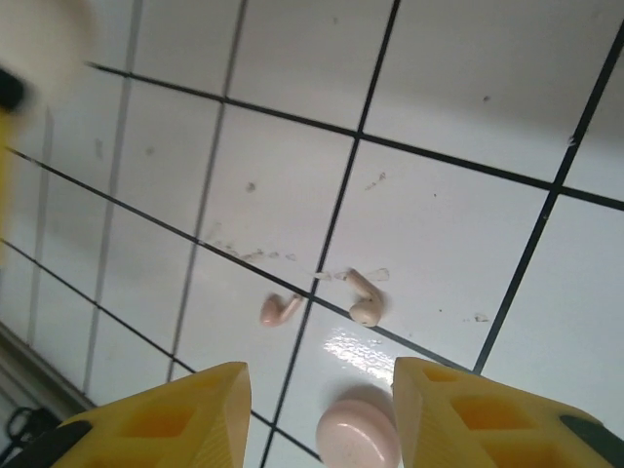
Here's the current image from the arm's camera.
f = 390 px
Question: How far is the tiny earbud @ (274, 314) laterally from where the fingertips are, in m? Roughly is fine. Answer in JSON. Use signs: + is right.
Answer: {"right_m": -0.03}

